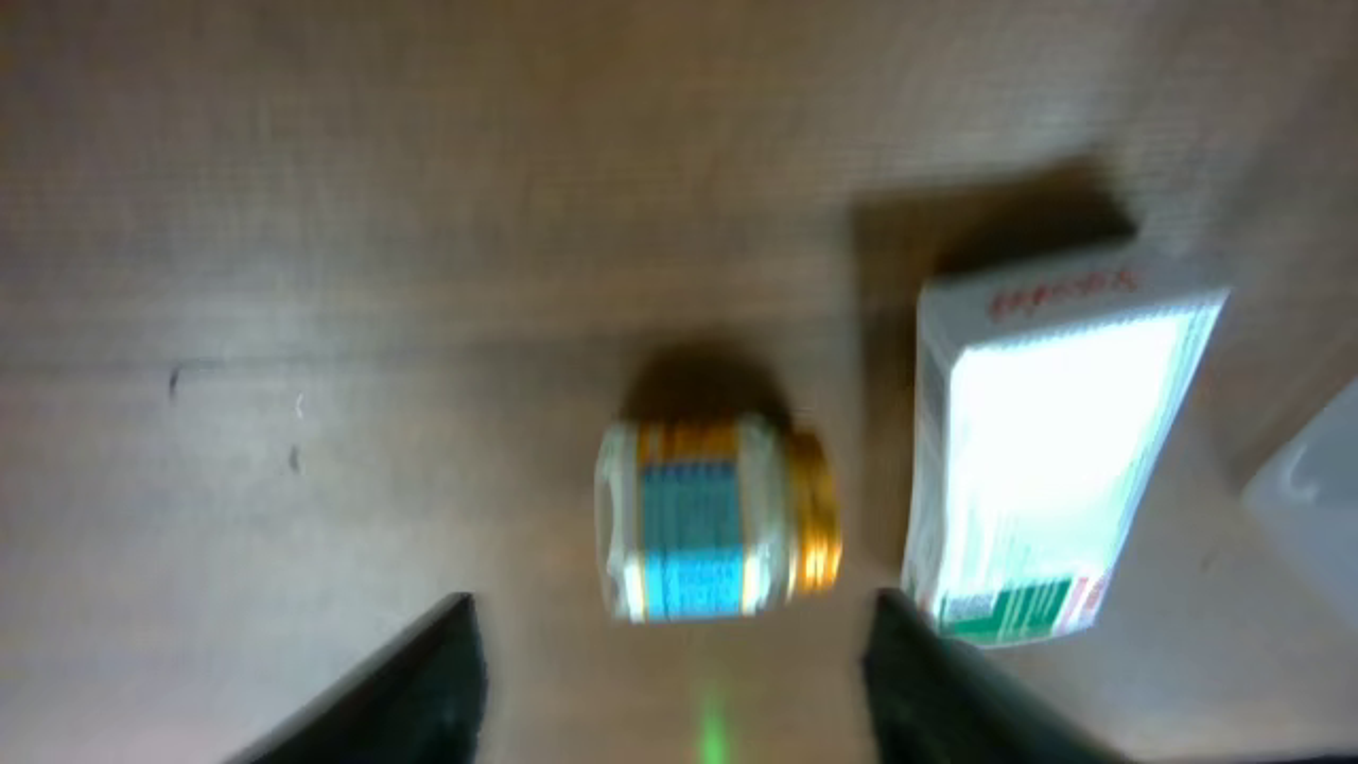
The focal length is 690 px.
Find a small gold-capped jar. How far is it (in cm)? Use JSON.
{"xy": [714, 489], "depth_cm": 14.6}
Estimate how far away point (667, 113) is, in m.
0.122
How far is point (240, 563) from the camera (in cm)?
19.6
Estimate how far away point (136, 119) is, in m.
0.116
